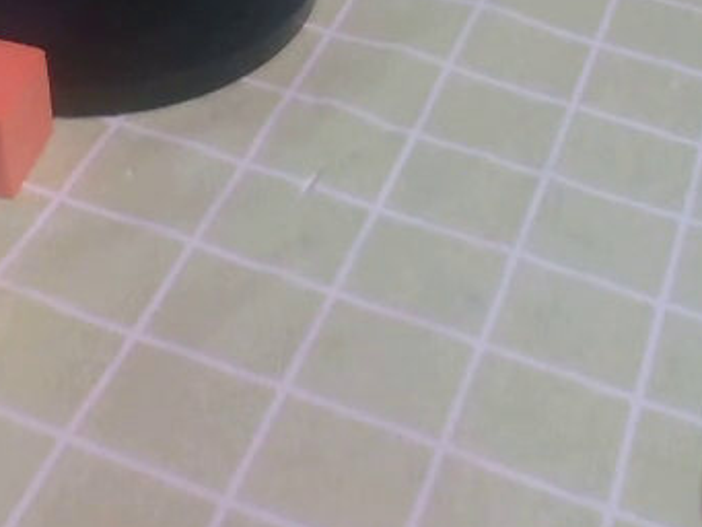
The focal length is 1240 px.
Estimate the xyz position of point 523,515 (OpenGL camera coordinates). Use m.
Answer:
(0.047, -0.069, -0.348)

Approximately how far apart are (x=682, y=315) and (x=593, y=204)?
2.01 inches

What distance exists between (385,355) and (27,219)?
121mm

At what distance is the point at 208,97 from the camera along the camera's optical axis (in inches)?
17.16

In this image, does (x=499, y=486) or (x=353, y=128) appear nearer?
(x=499, y=486)

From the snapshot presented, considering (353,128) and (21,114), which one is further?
(353,128)

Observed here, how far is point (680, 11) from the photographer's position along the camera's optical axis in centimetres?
51.5

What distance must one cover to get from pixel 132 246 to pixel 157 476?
82mm

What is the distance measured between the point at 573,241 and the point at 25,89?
18.5cm

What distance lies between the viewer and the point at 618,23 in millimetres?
506

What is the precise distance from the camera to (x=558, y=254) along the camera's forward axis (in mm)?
415

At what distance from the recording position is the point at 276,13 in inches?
17.45

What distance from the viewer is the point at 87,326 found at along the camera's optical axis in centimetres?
36.6

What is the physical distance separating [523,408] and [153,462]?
109 millimetres

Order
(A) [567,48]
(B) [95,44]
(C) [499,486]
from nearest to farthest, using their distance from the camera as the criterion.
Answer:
(C) [499,486], (B) [95,44], (A) [567,48]

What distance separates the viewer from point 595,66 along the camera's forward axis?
0.487 meters

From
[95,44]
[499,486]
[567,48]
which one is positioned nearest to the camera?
[499,486]

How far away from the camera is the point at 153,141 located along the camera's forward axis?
419 millimetres

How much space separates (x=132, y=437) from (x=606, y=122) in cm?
22.2

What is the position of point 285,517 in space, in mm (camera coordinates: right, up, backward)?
(-17, -67, -333)

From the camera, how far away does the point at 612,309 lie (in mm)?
404

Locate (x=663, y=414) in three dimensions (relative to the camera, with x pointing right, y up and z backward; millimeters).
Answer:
(94, -45, -379)
